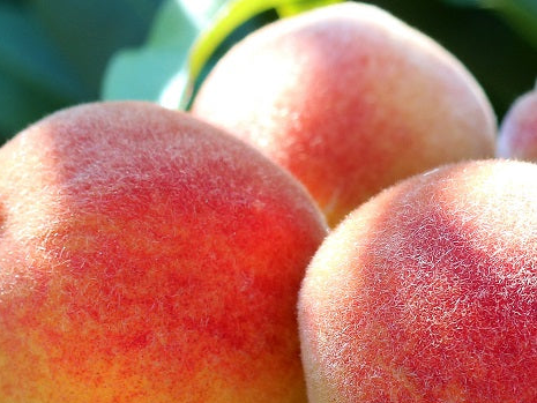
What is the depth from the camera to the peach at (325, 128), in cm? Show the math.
Edges: (192, 107), (494, 154)
Real span parallel to the image plane: about 5.7 cm
Span in the image = sqrt((494 - 192)^2 + (154 - 107)^2) = 306 px
Focal length: about 2730 px
Distance from the camera = focal length * real span / span in the image = 2730 * 5.7 / 306 = 50.9 cm
